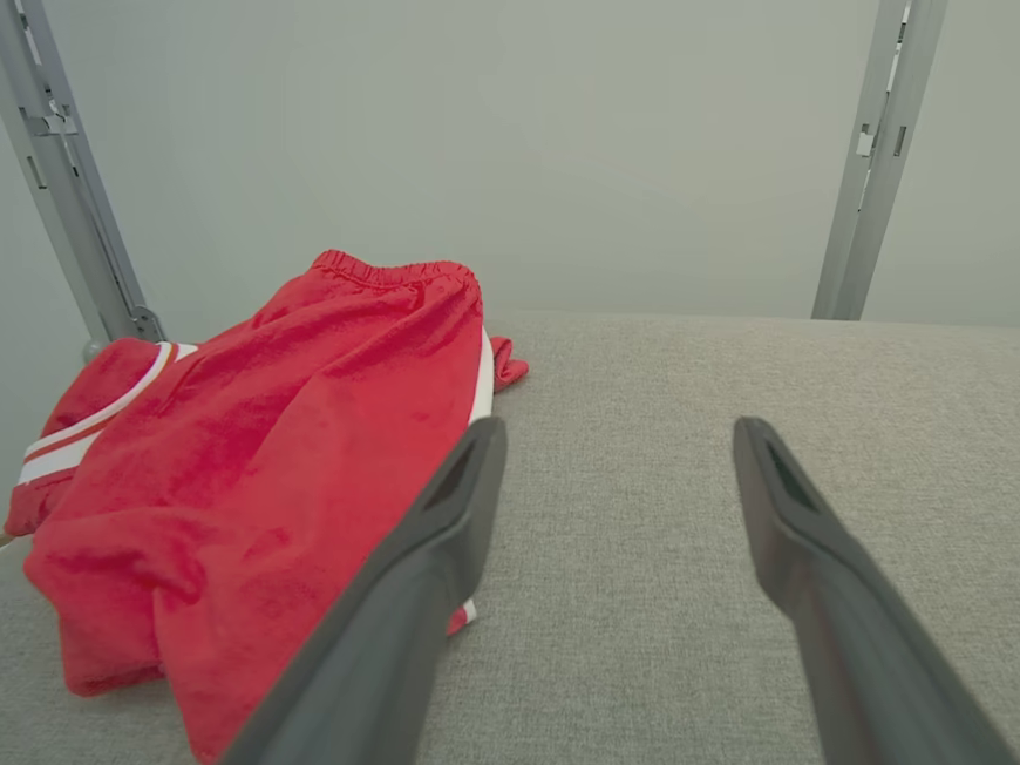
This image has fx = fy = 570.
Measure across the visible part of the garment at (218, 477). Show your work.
Real span ≈ 26.1 cm
Edges: (64, 671), (386, 267)
Span in pixels = √((386 - 64)² + (671 - 267)²) = 517 px
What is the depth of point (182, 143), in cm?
70.3
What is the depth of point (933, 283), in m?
0.78
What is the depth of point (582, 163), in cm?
71.3
